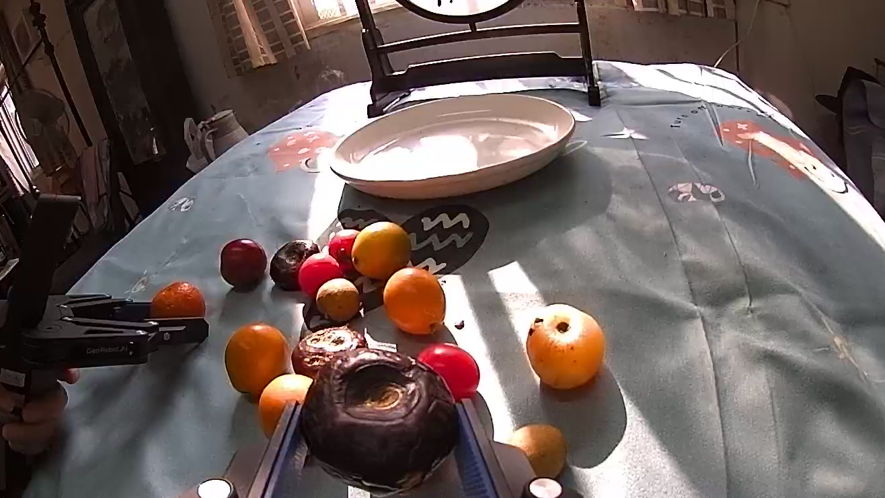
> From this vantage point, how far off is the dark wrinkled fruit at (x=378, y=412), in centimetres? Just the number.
10.5
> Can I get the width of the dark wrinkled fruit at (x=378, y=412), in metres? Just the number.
0.042
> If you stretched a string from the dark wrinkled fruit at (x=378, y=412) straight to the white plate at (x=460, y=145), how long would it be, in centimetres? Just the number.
38.5
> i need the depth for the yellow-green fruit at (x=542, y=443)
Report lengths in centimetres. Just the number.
14.4
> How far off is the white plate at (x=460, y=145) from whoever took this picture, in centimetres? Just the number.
42.2
